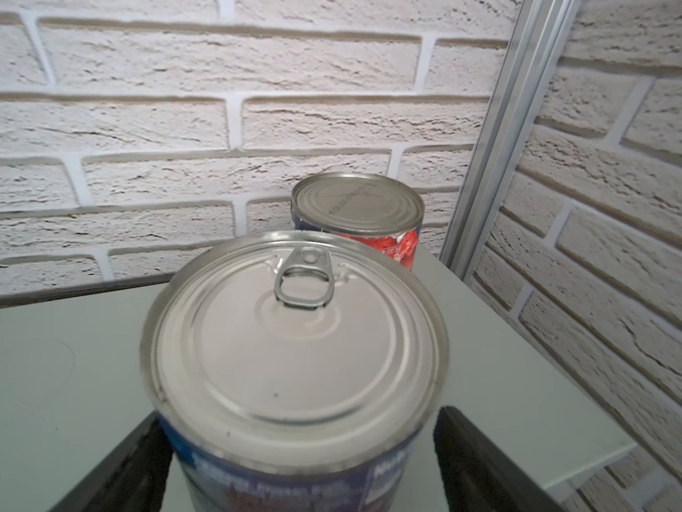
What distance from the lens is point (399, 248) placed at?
154 millimetres

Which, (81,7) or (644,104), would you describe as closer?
(81,7)

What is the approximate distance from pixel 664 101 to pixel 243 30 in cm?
31.4

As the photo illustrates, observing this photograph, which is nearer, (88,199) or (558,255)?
(88,199)

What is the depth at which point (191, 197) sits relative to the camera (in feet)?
0.95

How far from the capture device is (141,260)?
1.009 feet

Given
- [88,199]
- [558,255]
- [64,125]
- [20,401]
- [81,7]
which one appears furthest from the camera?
[558,255]

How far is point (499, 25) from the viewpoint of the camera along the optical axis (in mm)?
308

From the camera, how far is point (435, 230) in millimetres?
426

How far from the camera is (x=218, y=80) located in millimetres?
246

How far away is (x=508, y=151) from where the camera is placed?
1.151 ft

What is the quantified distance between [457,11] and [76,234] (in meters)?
0.41

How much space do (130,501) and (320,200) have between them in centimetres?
13.5

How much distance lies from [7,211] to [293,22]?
29.8cm

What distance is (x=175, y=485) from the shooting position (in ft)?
0.47

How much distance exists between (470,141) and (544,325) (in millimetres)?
202

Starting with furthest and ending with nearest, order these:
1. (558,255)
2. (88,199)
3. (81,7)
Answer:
1. (558,255)
2. (88,199)
3. (81,7)

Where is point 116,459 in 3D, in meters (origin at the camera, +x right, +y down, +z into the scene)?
(-0.052, 0.044, 0.065)

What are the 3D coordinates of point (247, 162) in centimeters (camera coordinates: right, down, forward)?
(-9.4, -8.7, 29.2)

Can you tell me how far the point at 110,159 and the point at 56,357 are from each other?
0.521 ft

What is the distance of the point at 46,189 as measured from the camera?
0.791 feet

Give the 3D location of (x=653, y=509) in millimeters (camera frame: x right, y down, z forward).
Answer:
(241, 184, 276)
